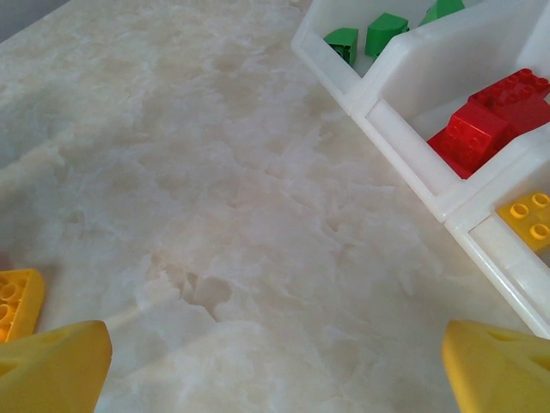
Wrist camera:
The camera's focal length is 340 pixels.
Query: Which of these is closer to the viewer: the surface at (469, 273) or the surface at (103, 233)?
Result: The surface at (469, 273) is closest.
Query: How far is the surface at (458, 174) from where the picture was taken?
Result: Roughly 24.6 cm from the viewpoint.
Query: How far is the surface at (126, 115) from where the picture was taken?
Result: It's 37.0 cm away.
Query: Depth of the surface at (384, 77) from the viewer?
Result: Maybe 26.3 cm.
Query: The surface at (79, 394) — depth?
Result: Close to 8.0 cm.
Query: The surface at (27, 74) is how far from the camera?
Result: Estimated at 44.0 cm.
